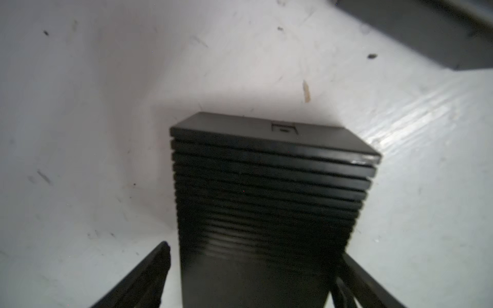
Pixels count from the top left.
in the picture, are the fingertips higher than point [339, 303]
yes
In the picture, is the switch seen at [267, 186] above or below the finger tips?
above
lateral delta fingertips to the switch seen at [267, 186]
0.8 centimeters to the right
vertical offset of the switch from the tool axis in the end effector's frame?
5.1 centimeters up
